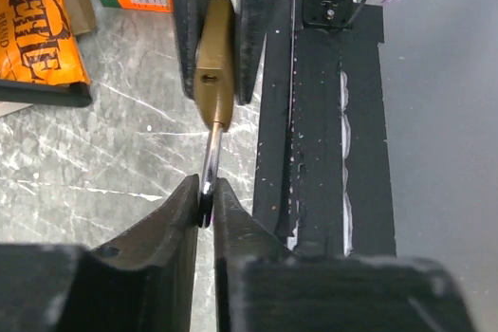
chips bag (x, y) ... (14, 45)
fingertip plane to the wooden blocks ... Not found
